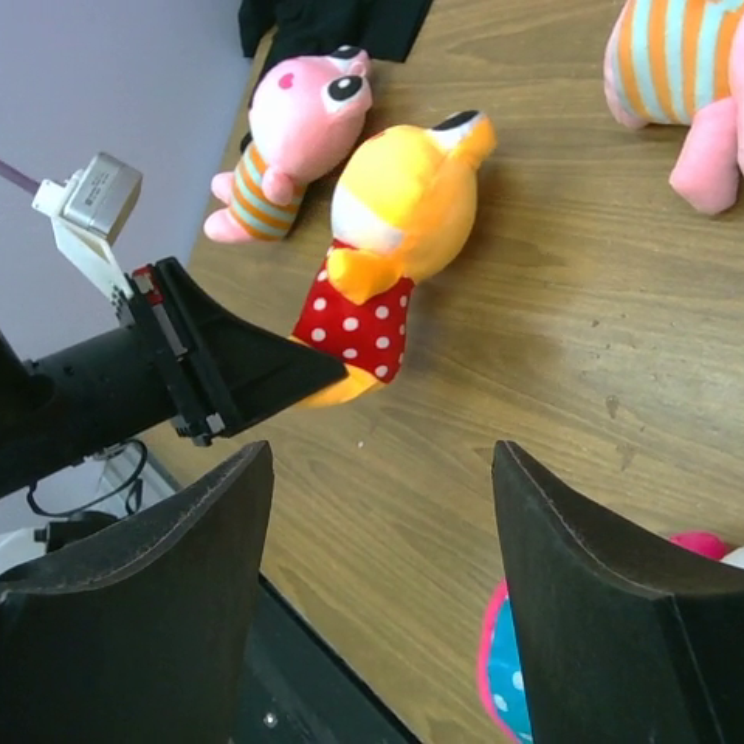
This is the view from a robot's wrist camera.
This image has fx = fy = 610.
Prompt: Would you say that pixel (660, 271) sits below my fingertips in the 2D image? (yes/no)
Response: no

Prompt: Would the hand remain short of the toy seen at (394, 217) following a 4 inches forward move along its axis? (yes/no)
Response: yes

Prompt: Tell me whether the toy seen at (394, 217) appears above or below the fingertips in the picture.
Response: above

